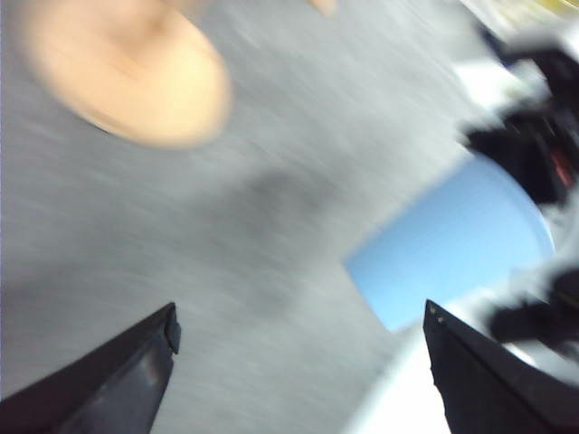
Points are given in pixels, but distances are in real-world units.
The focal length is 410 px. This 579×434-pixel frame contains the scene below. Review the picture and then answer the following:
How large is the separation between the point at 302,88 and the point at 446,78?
45.7 centimetres

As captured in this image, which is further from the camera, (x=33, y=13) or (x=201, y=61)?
(x=201, y=61)

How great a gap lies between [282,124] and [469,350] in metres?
0.362

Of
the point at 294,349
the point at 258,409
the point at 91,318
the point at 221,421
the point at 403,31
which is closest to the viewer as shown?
the point at 91,318

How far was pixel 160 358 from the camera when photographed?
0.358ft

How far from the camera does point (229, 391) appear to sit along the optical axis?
11.02 inches

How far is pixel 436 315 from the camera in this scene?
118 mm

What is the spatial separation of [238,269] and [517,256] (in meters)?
0.197

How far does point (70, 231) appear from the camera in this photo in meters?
0.252

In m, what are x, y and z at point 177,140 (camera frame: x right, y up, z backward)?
(-0.100, 0.061, -0.334)

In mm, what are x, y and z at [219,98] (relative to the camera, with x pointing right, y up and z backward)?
(-76, 110, -384)

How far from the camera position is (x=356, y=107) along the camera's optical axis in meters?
0.544

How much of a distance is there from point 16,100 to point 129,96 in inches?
2.78

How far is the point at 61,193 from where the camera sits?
258 millimetres

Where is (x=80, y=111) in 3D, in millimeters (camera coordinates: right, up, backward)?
(-149, 71, -281)

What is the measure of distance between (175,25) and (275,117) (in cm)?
12.4

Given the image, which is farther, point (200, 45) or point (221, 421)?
point (200, 45)

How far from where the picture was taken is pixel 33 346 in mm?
218

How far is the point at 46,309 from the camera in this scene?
9.00 inches

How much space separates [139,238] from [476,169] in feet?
0.703

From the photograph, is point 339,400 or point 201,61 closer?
point 339,400

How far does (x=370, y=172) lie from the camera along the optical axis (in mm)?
505

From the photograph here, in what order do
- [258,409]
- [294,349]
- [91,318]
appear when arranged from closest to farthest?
[91,318]
[258,409]
[294,349]
